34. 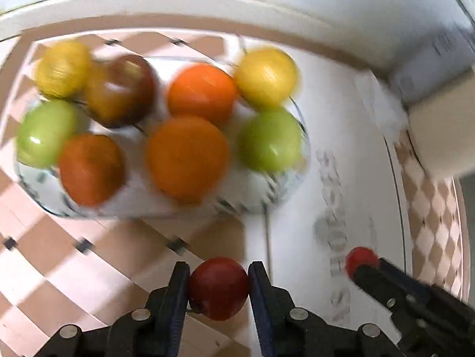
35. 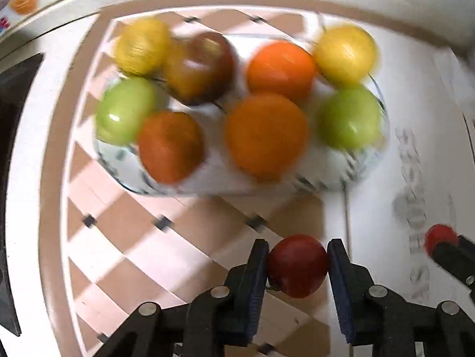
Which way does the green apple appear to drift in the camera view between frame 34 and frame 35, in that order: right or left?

Right

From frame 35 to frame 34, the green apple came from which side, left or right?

Right

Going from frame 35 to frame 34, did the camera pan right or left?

Right

